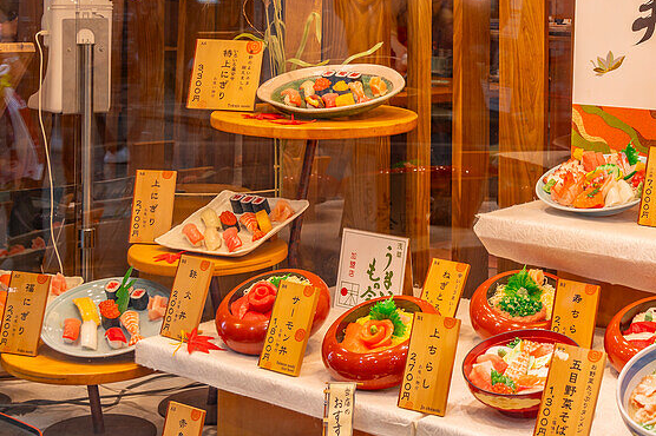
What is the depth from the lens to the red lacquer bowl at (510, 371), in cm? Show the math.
Edges: (548, 329), (500, 412)
Actual span across the line of sight ≈ 20.5 cm
Apparent span = √((548 - 500)² + (412 - 329)²) = 96 px
Focal length ≈ 1040 px
Distance = focal length · actual span / apparent span = 1040 · 20.5 / 96 = 222.1 cm
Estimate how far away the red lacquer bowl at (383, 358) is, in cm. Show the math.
Edges: (325, 366), (437, 311)
Actual span across the line of sight ≈ 28.9 cm
Apparent span = √((437 - 325)² + (366 - 311)²) = 125 px
Distance = focal length · actual span / apparent span = 1040 · 28.9 / 125 = 240.4 cm
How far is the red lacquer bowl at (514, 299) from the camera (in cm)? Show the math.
Edges: (469, 309), (555, 294)
Actual span across the line of sight ≈ 21.5 cm
Apparent span = √((555 - 469)² + (309 - 294)²) = 87 px
Distance = focal length · actual span / apparent span = 1040 · 21.5 / 87 = 257.0 cm
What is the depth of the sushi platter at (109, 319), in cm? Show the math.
Edges: (43, 317), (163, 317)
Actual span across the line of sight ≈ 34.7 cm
Apparent span = 163 - 43 = 120 px
Distance = focal length · actual span / apparent span = 1040 · 34.7 / 120 = 300.7 cm
